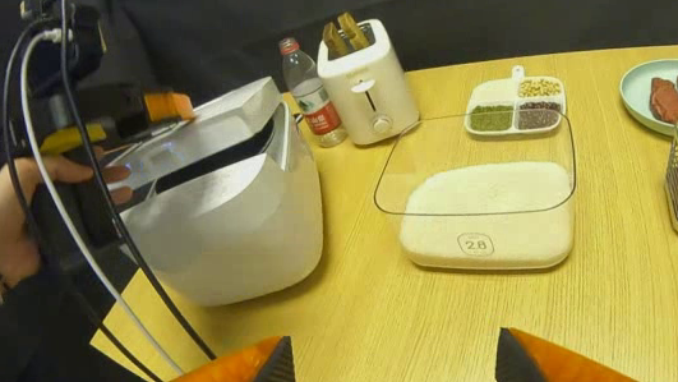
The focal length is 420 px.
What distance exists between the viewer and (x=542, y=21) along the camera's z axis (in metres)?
0.68

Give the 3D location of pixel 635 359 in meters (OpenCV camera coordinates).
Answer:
(0.233, 0.163, 0.243)

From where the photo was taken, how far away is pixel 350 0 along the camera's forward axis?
0.78 meters

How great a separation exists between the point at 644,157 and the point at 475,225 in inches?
10.23

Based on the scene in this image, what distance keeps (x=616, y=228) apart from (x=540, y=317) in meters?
0.14

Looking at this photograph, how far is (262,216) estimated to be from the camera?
392 mm

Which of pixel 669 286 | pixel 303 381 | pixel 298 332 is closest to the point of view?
pixel 669 286

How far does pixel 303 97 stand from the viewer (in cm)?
63.2

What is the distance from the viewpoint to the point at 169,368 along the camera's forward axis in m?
0.46

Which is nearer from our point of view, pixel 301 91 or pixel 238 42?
pixel 301 91

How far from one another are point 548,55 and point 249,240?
63.7cm

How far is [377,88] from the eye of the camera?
57.0cm

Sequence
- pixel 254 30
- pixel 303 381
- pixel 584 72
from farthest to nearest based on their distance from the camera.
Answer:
1. pixel 254 30
2. pixel 584 72
3. pixel 303 381

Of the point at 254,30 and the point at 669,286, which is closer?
the point at 669,286

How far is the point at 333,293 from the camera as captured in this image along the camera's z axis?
0.45 meters

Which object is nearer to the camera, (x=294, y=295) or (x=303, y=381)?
(x=303, y=381)

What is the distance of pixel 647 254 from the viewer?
0.31 metres

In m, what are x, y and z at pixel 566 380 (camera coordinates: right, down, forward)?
(0.065, 0.066, 0.097)

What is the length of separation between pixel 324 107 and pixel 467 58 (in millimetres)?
372

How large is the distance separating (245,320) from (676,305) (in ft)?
1.52

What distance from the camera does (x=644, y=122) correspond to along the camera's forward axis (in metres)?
0.41

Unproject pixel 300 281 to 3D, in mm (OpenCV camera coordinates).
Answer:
(-48, 124, 486)

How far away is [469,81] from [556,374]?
684mm
